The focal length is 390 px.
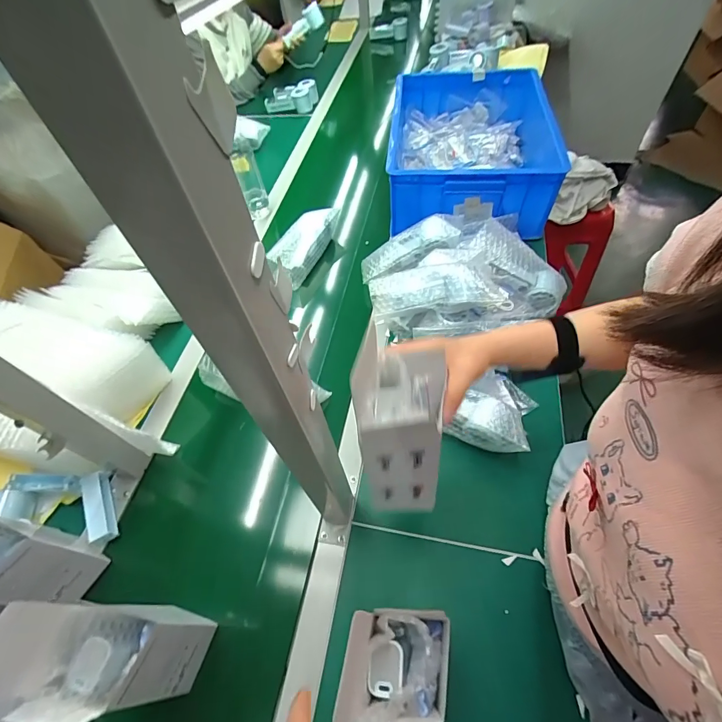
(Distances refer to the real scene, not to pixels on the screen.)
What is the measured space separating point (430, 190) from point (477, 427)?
49.5cm

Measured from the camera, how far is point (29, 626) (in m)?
0.33

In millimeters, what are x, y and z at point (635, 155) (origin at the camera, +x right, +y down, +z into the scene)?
(1372, -1026, 1939)

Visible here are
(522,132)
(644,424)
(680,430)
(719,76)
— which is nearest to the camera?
(680,430)

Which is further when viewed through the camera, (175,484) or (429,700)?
(175,484)

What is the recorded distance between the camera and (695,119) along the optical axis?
196.1 cm

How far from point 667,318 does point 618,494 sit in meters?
0.12

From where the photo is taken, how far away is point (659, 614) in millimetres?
205

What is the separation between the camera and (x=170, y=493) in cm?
72.9

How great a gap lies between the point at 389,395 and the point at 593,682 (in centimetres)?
36.2

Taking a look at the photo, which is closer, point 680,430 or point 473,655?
point 680,430

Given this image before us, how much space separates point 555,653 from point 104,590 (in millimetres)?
593

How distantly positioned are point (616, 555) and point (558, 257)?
1258 millimetres

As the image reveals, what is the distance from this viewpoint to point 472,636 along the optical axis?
1.543 feet

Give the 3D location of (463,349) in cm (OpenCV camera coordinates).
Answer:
(9.6, -1.1, 36.5)

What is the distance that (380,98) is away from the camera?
60.76 inches

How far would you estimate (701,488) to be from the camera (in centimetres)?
19.6

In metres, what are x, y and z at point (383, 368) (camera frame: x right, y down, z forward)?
(0.020, 0.006, 0.339)

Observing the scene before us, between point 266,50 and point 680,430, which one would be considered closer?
point 680,430

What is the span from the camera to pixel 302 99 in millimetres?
1219

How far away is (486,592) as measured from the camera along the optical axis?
49.4 cm

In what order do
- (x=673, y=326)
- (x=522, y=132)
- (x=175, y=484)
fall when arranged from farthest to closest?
1. (x=522, y=132)
2. (x=175, y=484)
3. (x=673, y=326)

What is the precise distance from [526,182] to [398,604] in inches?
28.92
